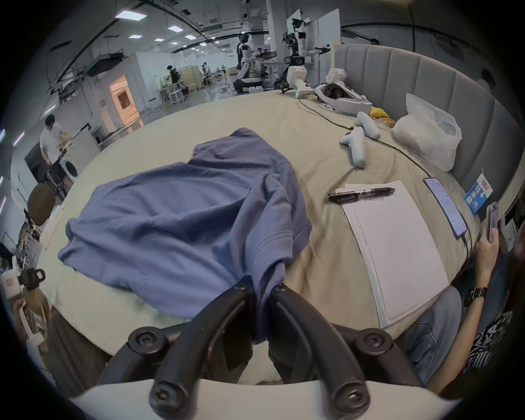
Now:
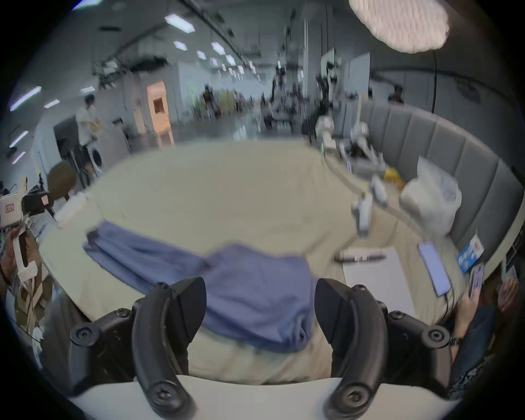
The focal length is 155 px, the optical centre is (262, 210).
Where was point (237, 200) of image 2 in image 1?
hidden
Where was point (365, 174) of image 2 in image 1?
[349, 112]
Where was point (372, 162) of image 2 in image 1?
[355, 99]
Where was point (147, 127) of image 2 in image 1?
[117, 124]
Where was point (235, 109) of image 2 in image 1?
[203, 83]
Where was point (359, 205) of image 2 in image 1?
[348, 137]
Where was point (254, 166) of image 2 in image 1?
[222, 120]
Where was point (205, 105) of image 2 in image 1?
[171, 87]
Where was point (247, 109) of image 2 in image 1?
[215, 81]
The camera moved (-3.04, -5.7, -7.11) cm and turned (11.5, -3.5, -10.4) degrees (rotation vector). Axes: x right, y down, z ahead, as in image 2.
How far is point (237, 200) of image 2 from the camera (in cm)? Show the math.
In image 1: hidden, so can't triangulate
Depth ≈ 45.0 cm
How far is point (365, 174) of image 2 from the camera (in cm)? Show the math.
In image 1: (349, 112)
Lens distortion: too large to triangulate
Depth ≈ 54.7 cm
